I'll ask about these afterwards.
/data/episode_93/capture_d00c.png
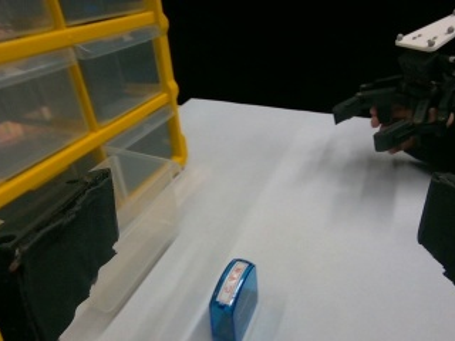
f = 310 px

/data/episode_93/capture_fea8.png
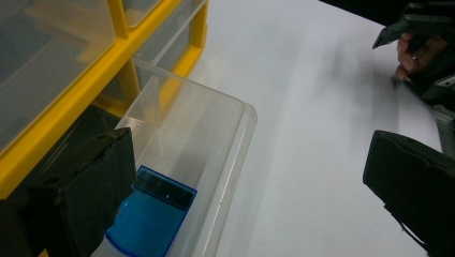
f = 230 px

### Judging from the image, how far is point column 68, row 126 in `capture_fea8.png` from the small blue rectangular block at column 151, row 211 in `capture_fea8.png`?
93 millimeters

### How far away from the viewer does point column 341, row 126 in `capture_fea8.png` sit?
305 millimeters

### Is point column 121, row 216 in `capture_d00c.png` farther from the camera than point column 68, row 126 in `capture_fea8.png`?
yes

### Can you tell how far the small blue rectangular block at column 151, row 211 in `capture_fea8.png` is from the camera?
183 millimeters

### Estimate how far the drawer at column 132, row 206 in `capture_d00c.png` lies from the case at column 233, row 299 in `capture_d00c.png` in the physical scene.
102 millimeters

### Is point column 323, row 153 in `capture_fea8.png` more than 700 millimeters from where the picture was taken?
no

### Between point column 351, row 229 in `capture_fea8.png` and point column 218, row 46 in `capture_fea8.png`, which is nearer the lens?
point column 351, row 229 in `capture_fea8.png`

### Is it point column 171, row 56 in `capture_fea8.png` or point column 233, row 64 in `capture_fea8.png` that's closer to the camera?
point column 171, row 56 in `capture_fea8.png`

